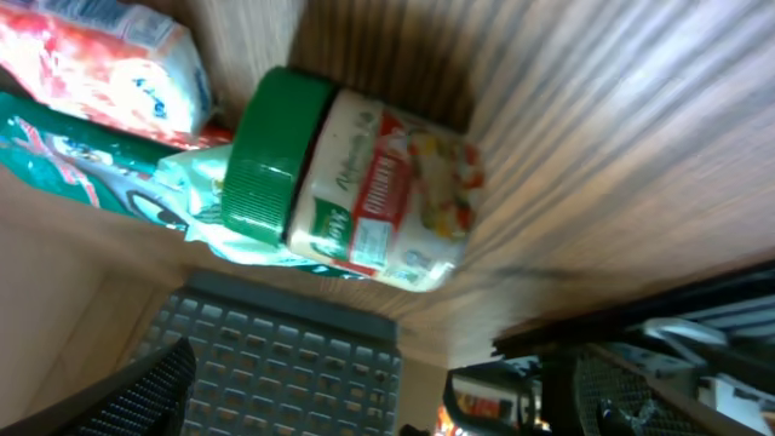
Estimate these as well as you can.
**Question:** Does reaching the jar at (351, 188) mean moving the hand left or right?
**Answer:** Left

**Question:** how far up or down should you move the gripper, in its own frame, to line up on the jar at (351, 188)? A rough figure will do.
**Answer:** Up: 1 inch

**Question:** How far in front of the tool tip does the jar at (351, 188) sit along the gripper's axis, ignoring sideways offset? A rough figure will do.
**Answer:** 2 inches

